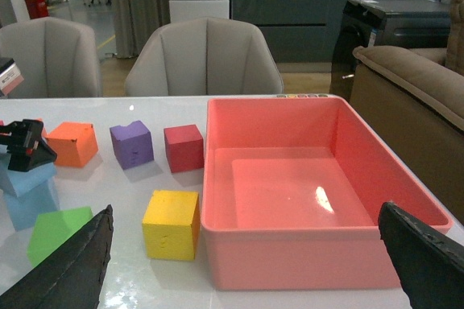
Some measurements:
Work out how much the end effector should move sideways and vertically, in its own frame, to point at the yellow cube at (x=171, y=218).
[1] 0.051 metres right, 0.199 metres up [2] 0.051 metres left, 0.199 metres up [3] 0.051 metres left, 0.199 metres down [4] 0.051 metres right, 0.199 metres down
[3] 0.051 metres left, 0.199 metres down

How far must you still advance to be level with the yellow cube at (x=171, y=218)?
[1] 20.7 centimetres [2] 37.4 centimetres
[1] 20.7 centimetres

